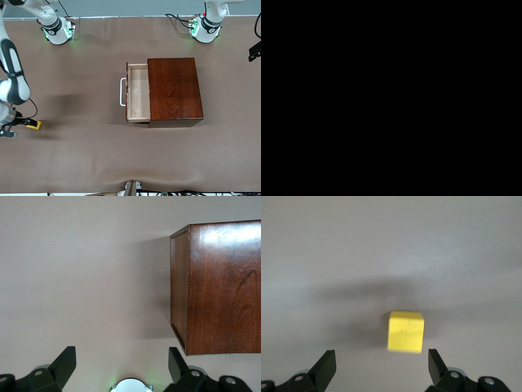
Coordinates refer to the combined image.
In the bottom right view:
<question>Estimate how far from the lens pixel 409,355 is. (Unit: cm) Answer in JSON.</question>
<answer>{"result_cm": 27.3}</answer>
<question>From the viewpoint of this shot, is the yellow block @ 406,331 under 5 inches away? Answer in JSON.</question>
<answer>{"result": false}</answer>
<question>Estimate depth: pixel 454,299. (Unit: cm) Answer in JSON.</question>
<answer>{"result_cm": 25.9}</answer>
